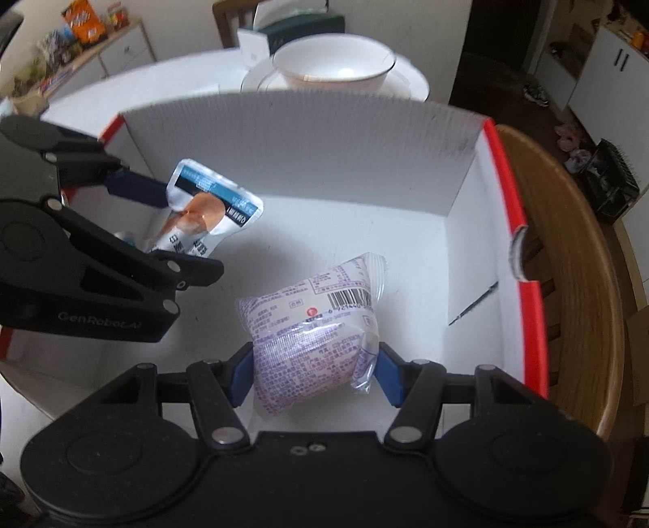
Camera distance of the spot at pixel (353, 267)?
Around 150 mm.

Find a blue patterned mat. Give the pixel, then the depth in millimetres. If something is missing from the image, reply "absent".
absent

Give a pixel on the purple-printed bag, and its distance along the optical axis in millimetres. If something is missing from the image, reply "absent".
(313, 336), 125 mm

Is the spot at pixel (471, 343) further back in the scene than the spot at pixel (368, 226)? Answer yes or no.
no

